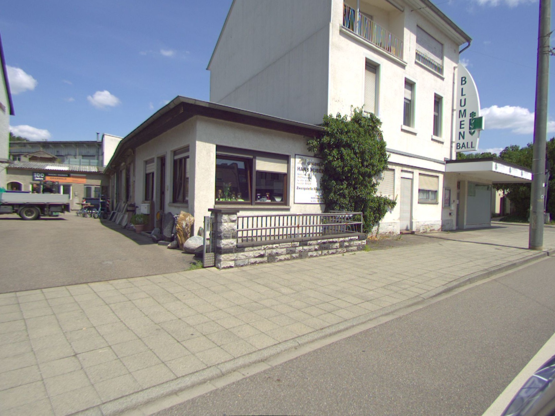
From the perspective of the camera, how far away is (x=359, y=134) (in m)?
12.5

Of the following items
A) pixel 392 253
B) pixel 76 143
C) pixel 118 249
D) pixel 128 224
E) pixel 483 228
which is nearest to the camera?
pixel 118 249

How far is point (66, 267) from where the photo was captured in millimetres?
5987

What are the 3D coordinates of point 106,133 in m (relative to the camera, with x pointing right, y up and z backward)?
(-17.91, 7.44, -35.36)

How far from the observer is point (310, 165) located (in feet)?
36.6

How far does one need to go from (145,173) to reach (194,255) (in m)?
6.85

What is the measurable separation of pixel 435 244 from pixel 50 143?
41.9 metres

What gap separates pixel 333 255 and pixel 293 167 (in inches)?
127

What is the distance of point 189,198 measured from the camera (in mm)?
8740

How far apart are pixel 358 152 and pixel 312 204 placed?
2.46 meters

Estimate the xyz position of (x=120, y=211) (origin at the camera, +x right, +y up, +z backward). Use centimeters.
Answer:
(-813, -18, -1754)

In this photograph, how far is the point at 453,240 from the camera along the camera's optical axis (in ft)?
45.4

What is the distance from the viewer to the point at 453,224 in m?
18.9

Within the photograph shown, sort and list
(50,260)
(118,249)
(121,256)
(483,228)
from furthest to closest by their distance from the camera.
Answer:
(483,228) > (118,249) > (121,256) > (50,260)

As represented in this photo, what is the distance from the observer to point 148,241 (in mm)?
9275

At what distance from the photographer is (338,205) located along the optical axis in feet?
37.7

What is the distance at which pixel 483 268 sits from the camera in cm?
800

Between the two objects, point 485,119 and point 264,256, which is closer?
point 264,256

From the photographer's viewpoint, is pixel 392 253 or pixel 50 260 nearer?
pixel 50 260

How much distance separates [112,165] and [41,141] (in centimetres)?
2322

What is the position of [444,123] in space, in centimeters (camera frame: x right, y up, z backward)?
(846, 411, -1772)

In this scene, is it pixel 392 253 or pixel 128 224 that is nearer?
pixel 392 253

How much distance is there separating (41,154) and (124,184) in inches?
945
